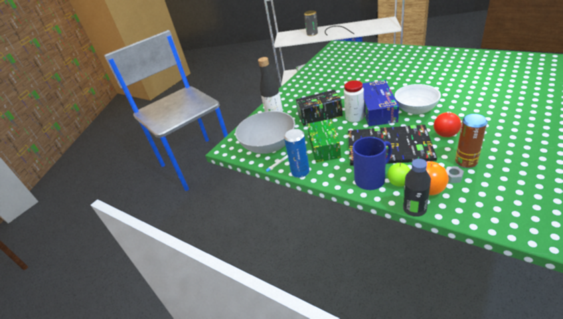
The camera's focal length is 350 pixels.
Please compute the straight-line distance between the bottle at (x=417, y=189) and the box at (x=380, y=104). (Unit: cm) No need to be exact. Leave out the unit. 41
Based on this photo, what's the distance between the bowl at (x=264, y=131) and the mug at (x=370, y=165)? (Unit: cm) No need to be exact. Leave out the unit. 43
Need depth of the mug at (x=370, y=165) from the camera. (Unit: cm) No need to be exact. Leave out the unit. 84
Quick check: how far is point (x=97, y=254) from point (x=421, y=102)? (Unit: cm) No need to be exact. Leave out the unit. 187
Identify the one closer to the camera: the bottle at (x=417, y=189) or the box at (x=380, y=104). bottle
